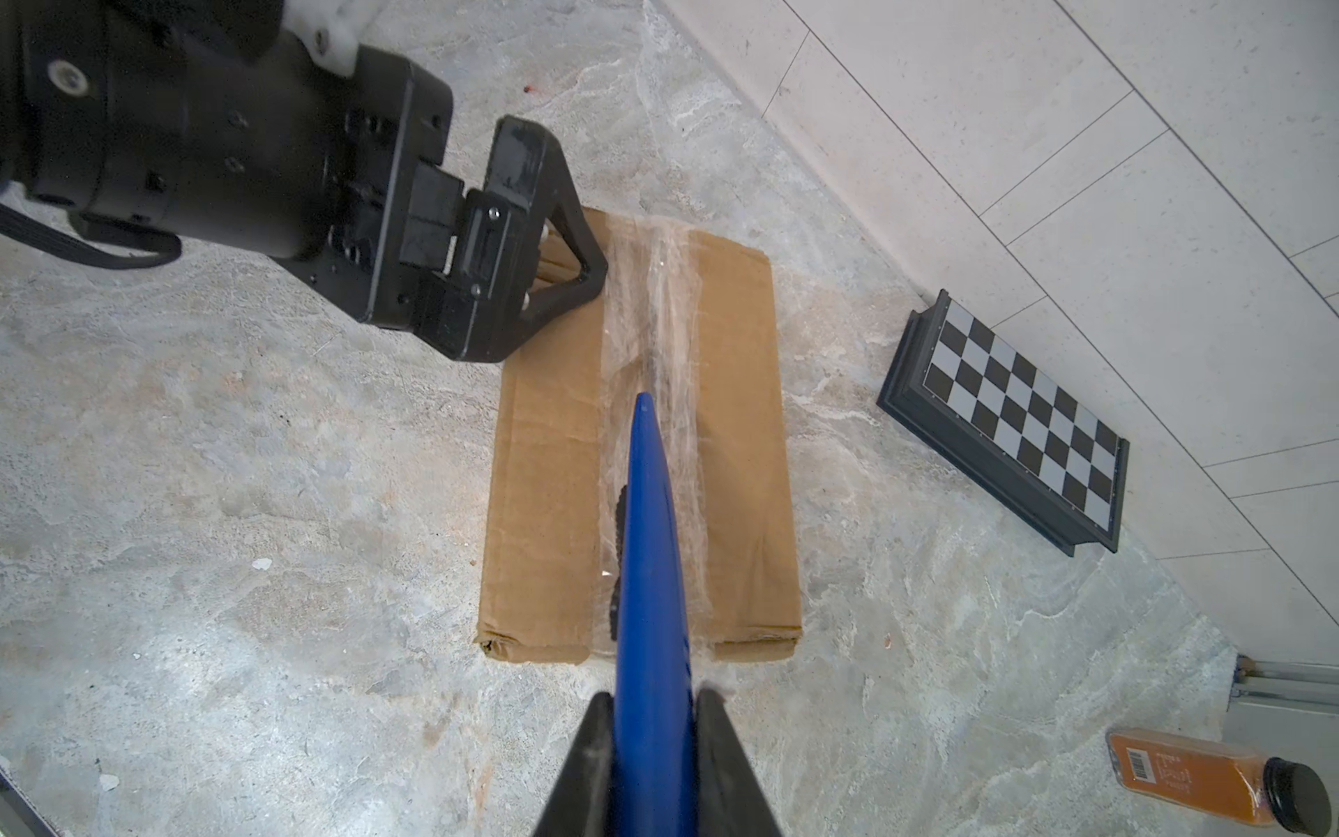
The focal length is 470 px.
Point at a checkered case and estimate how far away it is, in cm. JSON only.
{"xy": [969, 396], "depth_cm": 43.3}
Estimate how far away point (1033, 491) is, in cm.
43.2
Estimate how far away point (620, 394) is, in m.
0.199
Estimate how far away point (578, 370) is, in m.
0.196
